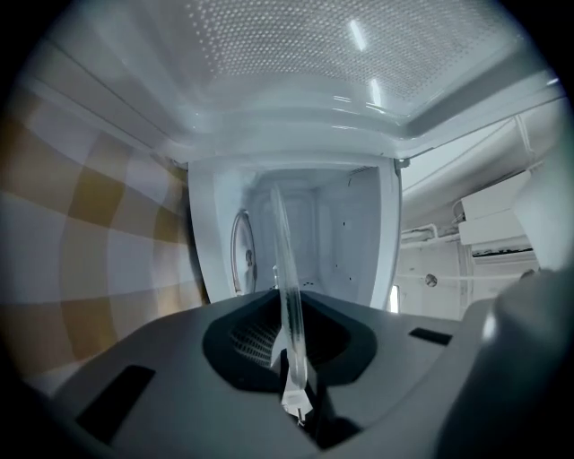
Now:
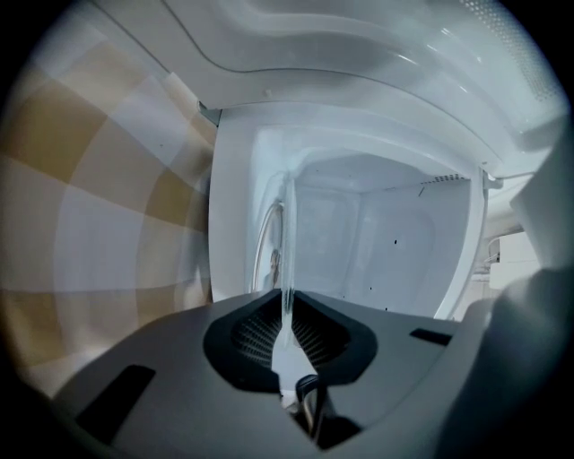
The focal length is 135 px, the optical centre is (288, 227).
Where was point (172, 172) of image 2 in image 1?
moved
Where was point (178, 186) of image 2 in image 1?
moved
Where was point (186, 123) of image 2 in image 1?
moved
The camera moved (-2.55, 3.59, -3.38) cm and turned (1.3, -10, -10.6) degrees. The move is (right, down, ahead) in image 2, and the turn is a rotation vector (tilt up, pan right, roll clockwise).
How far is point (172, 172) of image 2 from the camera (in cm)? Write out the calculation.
In image 1: it moved, so can't triangulate
Estimated depth ≈ 6.2 cm
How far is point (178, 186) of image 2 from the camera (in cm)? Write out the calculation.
In image 1: it moved, so can't triangulate
Estimated depth ≈ 6.8 cm
